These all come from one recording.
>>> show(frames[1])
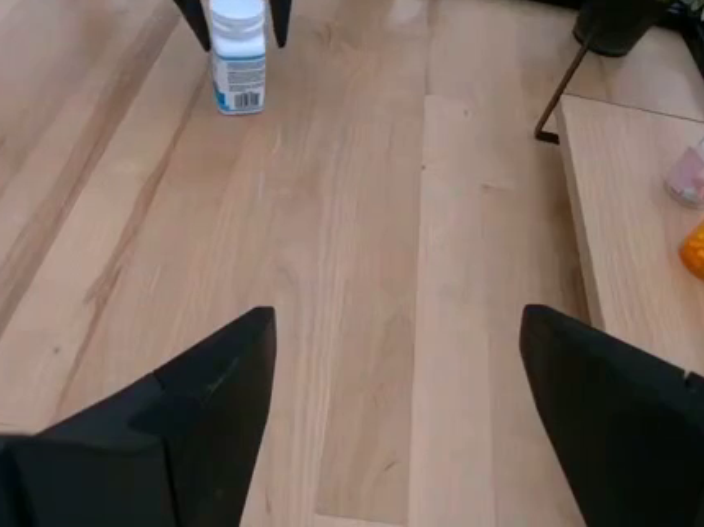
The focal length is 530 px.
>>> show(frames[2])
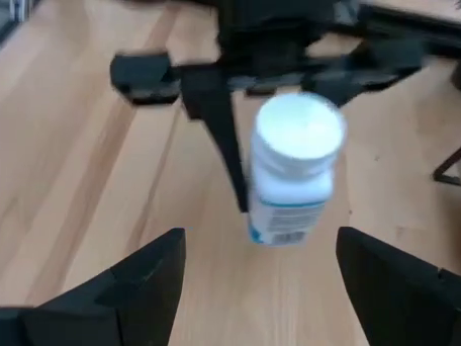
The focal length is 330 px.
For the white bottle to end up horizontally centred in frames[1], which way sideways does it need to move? right
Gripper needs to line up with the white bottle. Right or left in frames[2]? right
